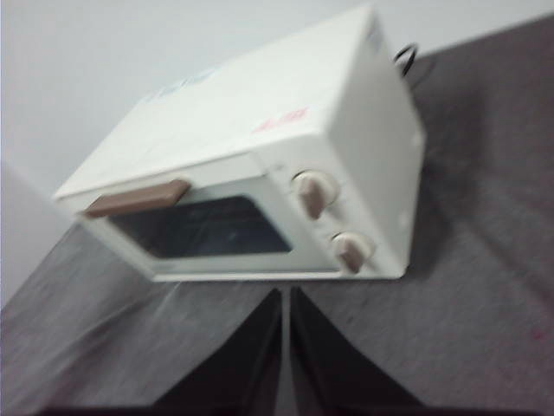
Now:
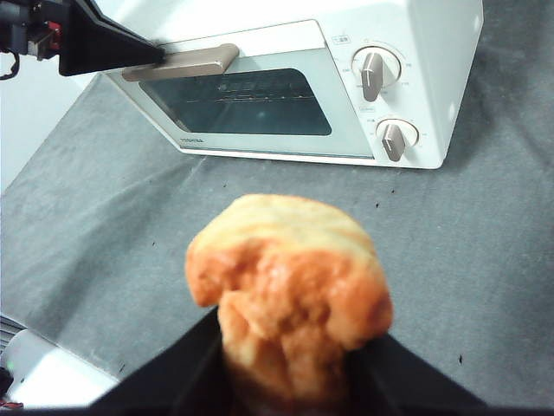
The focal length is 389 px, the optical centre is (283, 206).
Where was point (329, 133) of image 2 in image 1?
[291, 250]
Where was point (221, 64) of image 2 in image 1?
[172, 197]
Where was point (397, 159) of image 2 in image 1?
[358, 271]
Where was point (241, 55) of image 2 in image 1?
[193, 188]
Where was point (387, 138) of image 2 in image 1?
[343, 251]
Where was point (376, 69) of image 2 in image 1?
[314, 191]
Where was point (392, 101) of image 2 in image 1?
[339, 217]
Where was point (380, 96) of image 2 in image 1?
[325, 214]
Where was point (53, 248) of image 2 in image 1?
[21, 394]
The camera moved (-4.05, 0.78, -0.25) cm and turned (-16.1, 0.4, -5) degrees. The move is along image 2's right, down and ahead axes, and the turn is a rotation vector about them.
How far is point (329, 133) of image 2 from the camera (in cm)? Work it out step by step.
Match in image 1: (291, 250)
Lens distortion: small
With the camera's turn undone = (291, 250) rotated by (16.1, -0.4, 5) degrees = (289, 140)
Parallax in x = 289 - 329 = -40 px
Pixels from centre = 289 - 283 = 6 px
Depth = (focal length · move right - pixels from centre · move ahead) / parallax = (389 · (-4.05) - 6 · (-0.25)) / (-40) = (-1575.45 - (-1.5)) / (-40) = -1573.95 / (-40) = 39.3 cm
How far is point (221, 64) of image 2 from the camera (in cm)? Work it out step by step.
Match in image 1: (172, 197)
Lens distortion: small
With the camera's turn undone = (172, 197) rotated by (16.1, -0.4, 5) degrees = (169, 73)
Parallax in x = 169 - 221 = -52 px
Pixels from centre = 169 - 283 = -114 px
Depth = (focal length · move right - pixels from centre · move ahead) / parallax = (389 · (-4.05) - (-114) · (-0.25)) / (-52) = (-1575.45 - 28.5) / (-52) = -1603.95 / (-52) = 30.8 cm
